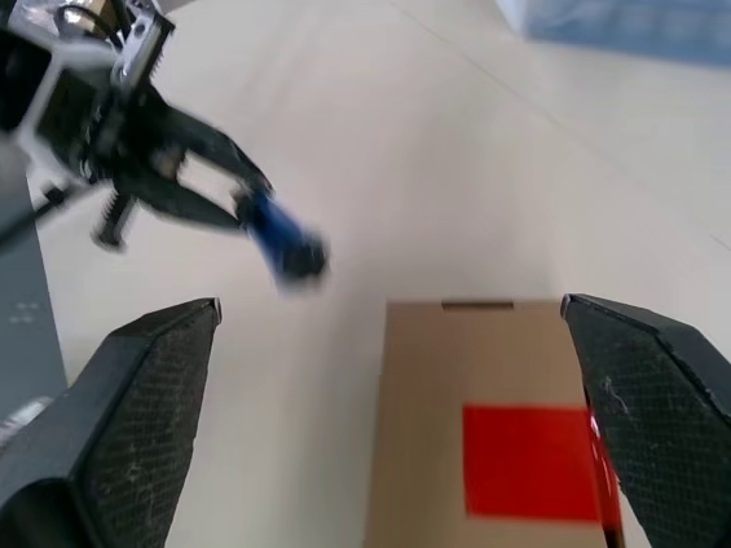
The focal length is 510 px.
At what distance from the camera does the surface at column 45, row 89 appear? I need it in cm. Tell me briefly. About 19.1 cm from the camera.
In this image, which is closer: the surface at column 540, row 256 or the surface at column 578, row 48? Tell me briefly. That's the surface at column 540, row 256.
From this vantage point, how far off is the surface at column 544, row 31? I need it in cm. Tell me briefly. It's 44.3 cm away.
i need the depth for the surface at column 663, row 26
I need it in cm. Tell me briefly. The surface at column 663, row 26 sits about 40.3 cm away.
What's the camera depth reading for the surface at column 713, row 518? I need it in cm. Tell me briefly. Close to 6.2 cm.
